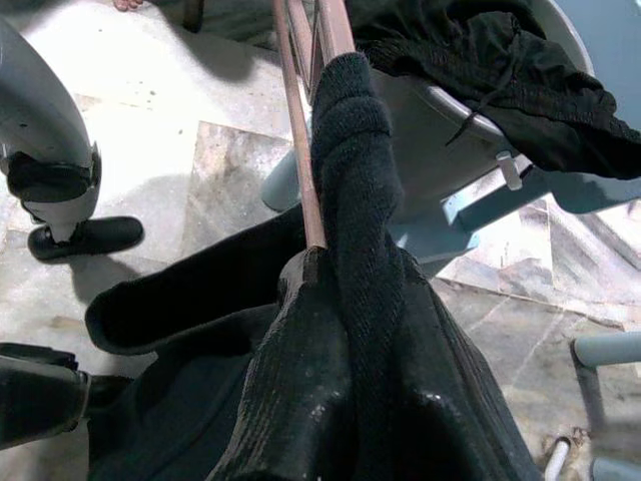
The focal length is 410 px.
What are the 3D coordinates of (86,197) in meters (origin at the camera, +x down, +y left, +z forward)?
(-0.050, 0.300, 0.518)

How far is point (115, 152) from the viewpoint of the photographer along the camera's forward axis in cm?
83.9

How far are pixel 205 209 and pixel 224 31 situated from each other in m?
0.528

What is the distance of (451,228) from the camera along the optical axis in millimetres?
748

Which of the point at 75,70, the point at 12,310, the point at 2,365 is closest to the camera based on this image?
the point at 2,365

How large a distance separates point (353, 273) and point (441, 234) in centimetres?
70.5

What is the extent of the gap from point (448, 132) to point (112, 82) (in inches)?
31.36

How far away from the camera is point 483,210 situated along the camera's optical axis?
0.727 m

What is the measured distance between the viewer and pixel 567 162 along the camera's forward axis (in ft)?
1.428

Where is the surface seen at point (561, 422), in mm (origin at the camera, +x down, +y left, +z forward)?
(445, -580, 958)

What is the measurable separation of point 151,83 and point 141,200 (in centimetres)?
30.6

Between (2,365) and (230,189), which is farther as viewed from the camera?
(230,189)

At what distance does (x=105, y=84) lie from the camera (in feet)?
2.924

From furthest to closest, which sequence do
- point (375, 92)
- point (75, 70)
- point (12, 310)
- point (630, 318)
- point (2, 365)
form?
point (630, 318) → point (75, 70) → point (12, 310) → point (2, 365) → point (375, 92)

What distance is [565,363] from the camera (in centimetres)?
101.7

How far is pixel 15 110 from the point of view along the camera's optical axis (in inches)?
13.74

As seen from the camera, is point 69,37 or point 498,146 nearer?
point 498,146

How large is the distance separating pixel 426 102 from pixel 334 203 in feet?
1.191

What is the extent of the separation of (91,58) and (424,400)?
42.88 inches

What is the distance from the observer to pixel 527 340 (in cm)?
100.8

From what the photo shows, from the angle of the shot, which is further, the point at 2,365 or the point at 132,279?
the point at 132,279

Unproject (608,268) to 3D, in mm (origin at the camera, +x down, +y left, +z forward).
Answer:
(94, -864, 1193)

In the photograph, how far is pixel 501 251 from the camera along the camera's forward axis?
3.571 ft
